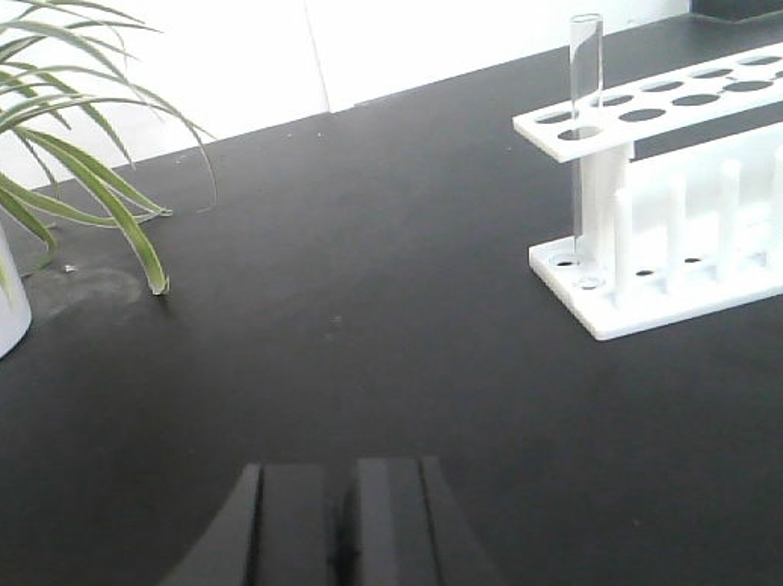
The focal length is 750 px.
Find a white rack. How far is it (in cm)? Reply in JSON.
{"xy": [724, 222], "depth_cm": 39.7}
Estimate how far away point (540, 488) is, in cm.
31.2
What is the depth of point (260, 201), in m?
0.676
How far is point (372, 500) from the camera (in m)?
0.103
